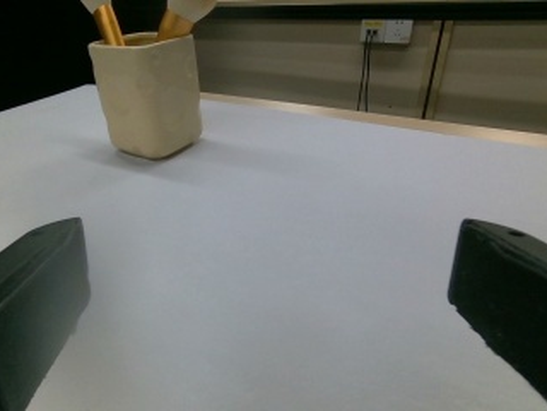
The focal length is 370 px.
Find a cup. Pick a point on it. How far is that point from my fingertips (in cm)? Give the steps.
Where the fingertips would meet: pixel (263, 226), depth ≈ 11.2 cm
Cup: pixel (147, 95), depth ≈ 33.3 cm
Ahead = object depth - fingertip depth = 33.3 - 11.2 = 22.1 cm
Right of the fingertips ≈ -8.6 cm
Down from the fingertips ≈ -10.5 cm
Total distance = √(ahead² + right² + down²) = √(22.1² + (-8.6)² + (-10.5)²) = 25.9 cm
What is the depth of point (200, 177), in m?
0.337
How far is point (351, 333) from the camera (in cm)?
18.4
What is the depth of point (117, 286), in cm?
22.3
